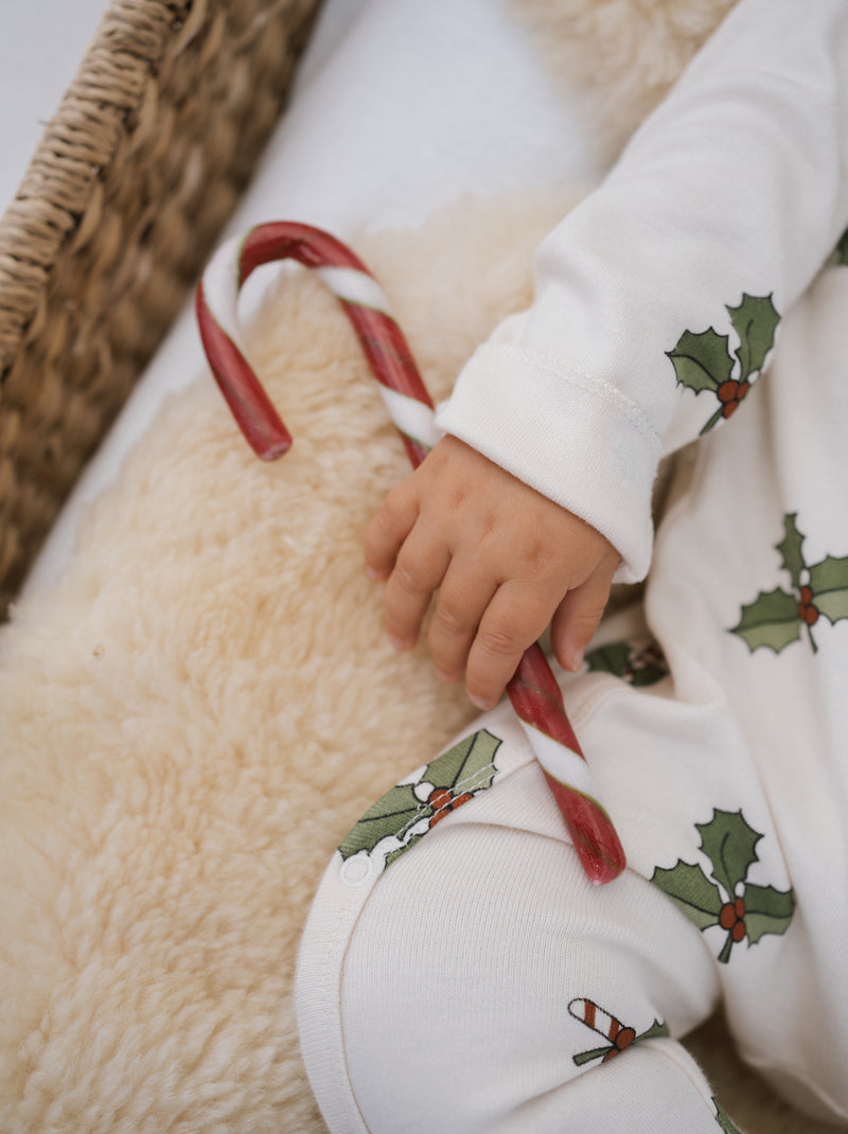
Question: Camera-to-candy cane at x=419, y=439 range?
[a] 16.1 inches
[b] 10.4 inches
[c] 6.8 inches
[d] 4.4 inches
Answer: b

Question: Let me check the distance from the sleeve cuff at x=561, y=442 to the candy cane at x=419, y=439.
[a] 1.4 inches
[b] 0.5 inches
[c] 0.8 inches
[d] 0.3 inches
Answer: a

Question: What's the z-distance of the sleeve cuff at x=561, y=442 from the camera?
[a] 27.0 inches
[b] 16.1 inches
[c] 9.6 inches
Answer: c

Question: In this image, is point x=653, y=1 over 20 inches away from the camera?
[a] Yes
[b] No
Answer: b

